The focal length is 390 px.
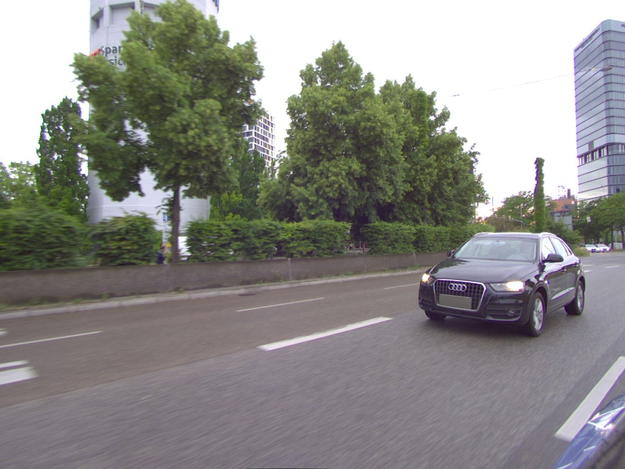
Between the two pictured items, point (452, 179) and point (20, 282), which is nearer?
point (20, 282)

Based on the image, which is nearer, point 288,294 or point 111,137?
point 288,294

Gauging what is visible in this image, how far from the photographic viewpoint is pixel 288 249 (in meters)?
16.7

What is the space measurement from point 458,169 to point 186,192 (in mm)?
19261

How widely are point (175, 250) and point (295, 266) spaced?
4.90 metres

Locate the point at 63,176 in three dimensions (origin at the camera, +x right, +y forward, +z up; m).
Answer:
(-25.91, 38.76, 5.76)

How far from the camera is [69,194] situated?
38.4 metres

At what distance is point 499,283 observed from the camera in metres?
5.99

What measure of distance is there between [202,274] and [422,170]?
1854 centimetres

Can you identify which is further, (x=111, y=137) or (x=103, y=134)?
(x=111, y=137)

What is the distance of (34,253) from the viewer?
9.62m

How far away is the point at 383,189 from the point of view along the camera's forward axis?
70.2 ft

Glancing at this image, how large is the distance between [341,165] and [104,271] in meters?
12.6

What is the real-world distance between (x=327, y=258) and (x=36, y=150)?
3875 cm

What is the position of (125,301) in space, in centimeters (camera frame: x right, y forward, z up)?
(-493, 998, -169)

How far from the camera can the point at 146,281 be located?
1107 cm

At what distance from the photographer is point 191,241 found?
13.0m

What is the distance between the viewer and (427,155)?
2769 centimetres

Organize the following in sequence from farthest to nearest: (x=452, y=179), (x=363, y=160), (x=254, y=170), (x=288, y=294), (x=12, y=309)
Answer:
(x=254, y=170) → (x=452, y=179) → (x=363, y=160) → (x=288, y=294) → (x=12, y=309)

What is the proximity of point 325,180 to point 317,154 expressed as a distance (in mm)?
2165

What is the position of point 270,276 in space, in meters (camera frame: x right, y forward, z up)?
(-1.55, 14.43, -1.52)

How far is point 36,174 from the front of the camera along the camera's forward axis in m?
38.9

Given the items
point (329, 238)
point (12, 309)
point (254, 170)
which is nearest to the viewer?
point (12, 309)
